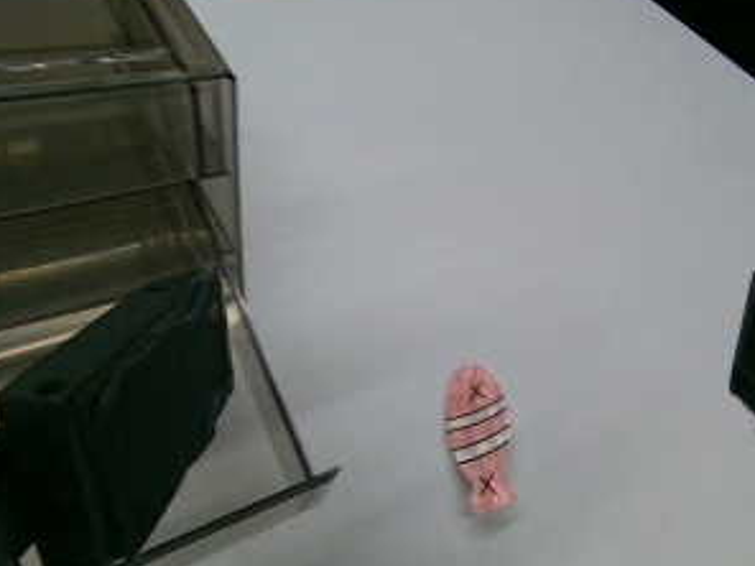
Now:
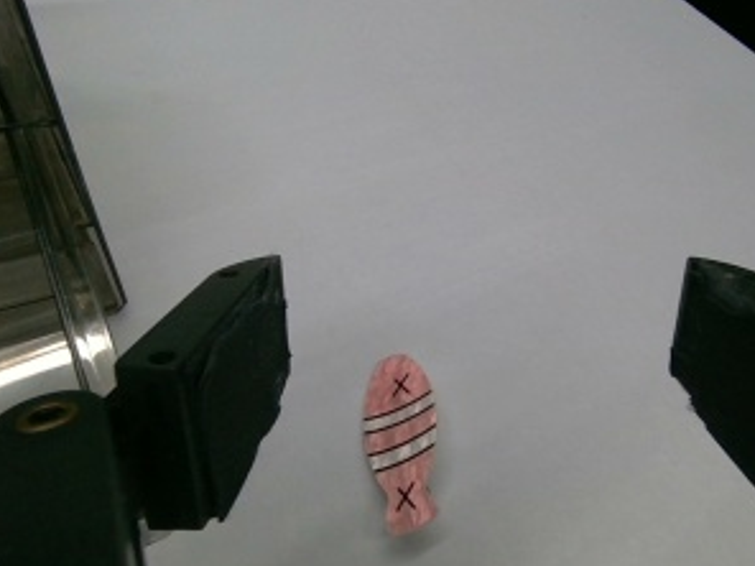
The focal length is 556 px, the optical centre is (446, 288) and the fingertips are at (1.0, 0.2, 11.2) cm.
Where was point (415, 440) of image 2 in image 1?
[492, 437]
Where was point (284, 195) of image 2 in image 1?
[360, 223]
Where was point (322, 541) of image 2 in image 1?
[419, 519]
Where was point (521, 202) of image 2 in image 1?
[569, 231]
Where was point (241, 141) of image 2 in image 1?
[321, 175]
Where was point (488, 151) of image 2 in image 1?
[537, 184]
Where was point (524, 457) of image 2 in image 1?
[583, 455]
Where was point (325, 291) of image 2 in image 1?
[404, 309]
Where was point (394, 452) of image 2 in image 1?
[474, 447]
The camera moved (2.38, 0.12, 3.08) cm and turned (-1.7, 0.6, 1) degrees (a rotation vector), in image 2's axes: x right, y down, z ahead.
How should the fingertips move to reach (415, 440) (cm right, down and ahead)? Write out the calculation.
In image 1: (492, 437)
Lens distortion: small
Without the rotation = (492, 437) rotated by (1.7, -0.6, -1) degrees = (488, 419)
Parallax in x = 488 - 415 = 73 px
Pixels from centre = 488 - 446 = 42 px
Depth = (focal length · move right - pixels from centre · move ahead) / parallax = (556 · 2.38 - 42 · 3.08) / 73 = (1323.28 - 129.36) / 73 = 1193.92 / 73 = 16.4 cm
Right of the camera = (x - centre x) · depth / focal length = (415 - 446) · 16.4 / 556 = -0.9 cm
Down from the camera = (y - centre y) · depth / focal length = (440 - 288) · 16.4 / 556 = 4.5 cm
Offset = (right, down, depth) - fingertips = (-0.9, 4.5, 16.4) - (1.0, 0.2, 11.2) = (-1.9, 4.3, 5.2) cm
Is that point where the fingertips would close? no
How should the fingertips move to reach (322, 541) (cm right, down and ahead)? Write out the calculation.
In image 1: (419, 519)
Lens distortion: small
Without the rotation = (419, 519) rotated by (1.7, -0.6, -1) degrees = (417, 500)
Parallax in x = 417 - 322 = 95 px
Pixels from centre = 417 - 446 = -29 px
Depth = (focal length · move right - pixels from centre · move ahead) / parallax = (556 · 2.38 - (-29) · 3.08) / 95 = (1323.28 - (-89.32)) / 95 = 1412.6 / 95 = 14.9 cm
Right of the camera = (x - centre x) · depth / focal length = (322 - 446) · 14.9 / 556 = -3.3 cm
Down from the camera = (y - centre y) · depth / focal length = (541 - 288) · 14.9 / 556 = 6.8 cm
Offset = (right, down, depth) - fingertips = (-3.3, 6.8, 14.9) - (1.0, 0.2, 11.2) = (-4.3, 6.6, 3.7) cm
Is that point where the fingertips would close? no
